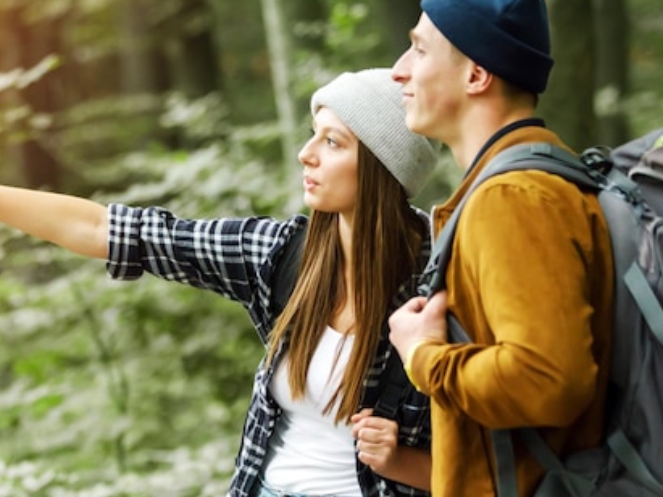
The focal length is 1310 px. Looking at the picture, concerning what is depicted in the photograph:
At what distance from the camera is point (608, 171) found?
8.68 ft

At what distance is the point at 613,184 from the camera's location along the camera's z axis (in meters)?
2.58

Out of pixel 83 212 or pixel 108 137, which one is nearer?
pixel 83 212

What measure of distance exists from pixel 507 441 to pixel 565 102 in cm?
328

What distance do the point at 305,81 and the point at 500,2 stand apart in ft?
16.0

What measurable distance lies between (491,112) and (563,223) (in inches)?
14.6

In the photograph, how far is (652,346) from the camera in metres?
2.43

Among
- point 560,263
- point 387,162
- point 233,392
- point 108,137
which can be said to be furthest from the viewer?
point 108,137

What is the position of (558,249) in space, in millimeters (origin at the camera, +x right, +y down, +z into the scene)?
(415, 1, 2396)

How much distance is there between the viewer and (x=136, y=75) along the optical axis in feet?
58.4

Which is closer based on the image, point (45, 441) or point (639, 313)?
point (639, 313)

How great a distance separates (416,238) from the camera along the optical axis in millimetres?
3289

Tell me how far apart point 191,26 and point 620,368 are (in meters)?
13.5

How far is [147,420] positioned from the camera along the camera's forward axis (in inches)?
347

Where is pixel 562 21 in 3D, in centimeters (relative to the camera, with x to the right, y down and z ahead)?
(98, -96, 556)

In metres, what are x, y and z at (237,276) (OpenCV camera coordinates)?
(-0.24, 0.07, 3.34)

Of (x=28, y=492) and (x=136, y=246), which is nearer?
(x=136, y=246)

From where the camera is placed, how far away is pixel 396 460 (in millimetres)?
3042

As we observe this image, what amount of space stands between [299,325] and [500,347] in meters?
0.90

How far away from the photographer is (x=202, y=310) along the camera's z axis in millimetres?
8159

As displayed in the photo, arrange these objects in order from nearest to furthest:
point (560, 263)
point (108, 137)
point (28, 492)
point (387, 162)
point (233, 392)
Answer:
point (560, 263)
point (387, 162)
point (28, 492)
point (233, 392)
point (108, 137)

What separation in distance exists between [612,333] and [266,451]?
1.08m

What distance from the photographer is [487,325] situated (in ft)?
8.27
